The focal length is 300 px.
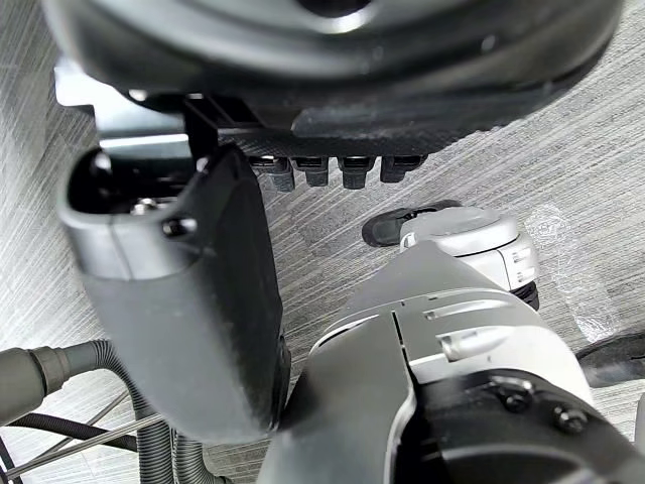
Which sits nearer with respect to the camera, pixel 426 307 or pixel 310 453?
pixel 310 453

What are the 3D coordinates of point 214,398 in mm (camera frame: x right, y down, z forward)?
(-23, 31, 62)

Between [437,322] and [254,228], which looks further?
[437,322]

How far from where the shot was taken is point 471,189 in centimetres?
59.0

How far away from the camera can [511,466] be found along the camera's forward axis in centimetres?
6.8

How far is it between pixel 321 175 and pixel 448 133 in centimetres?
8.0

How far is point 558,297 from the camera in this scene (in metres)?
0.574

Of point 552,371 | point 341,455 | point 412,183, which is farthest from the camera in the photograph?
point 412,183

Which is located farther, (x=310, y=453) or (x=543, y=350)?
(x=543, y=350)

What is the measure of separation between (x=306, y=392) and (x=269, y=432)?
0.017 m

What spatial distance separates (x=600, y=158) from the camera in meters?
0.511

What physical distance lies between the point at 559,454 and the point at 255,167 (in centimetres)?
12.7

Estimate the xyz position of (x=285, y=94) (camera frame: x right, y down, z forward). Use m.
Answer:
(-0.007, -0.024, 0.049)

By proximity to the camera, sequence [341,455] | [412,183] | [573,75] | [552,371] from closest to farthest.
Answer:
1. [573,75]
2. [341,455]
3. [552,371]
4. [412,183]

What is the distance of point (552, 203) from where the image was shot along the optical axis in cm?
54.8

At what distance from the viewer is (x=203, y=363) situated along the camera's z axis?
0.184ft

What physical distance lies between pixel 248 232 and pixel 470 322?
0.087 meters

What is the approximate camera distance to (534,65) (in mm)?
45

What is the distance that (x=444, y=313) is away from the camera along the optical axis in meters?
0.118

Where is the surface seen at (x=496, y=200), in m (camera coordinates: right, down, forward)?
(0.321, -0.089, 0.579)

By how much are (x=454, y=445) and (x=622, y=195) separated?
653mm

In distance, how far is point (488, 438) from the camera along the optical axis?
0.245 ft

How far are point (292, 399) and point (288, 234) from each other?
696 mm
